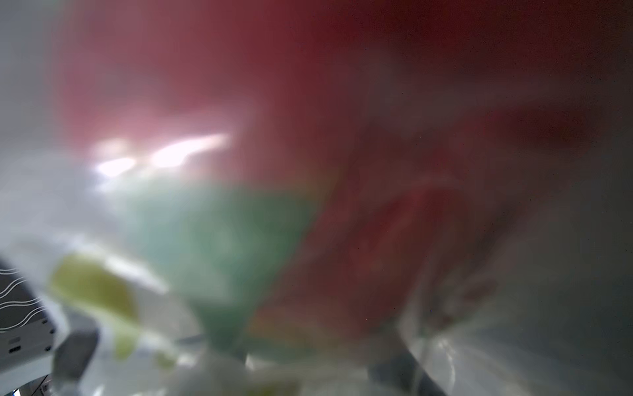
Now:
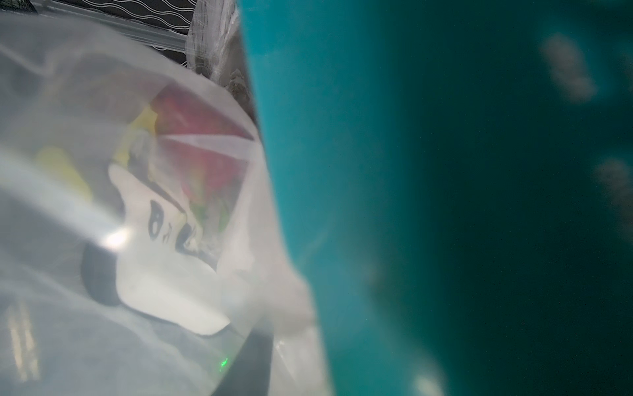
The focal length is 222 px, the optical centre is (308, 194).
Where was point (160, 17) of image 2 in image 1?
out of view
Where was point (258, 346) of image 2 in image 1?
moved
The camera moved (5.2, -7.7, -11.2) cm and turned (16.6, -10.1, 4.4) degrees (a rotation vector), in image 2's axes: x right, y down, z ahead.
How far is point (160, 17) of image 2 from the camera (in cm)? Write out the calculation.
Match in image 1: out of view, so can't triangulate
Depth ≈ 54.3 cm
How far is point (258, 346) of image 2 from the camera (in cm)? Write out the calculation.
Match in image 1: it moved, so can't triangulate
Depth ≈ 7.2 cm
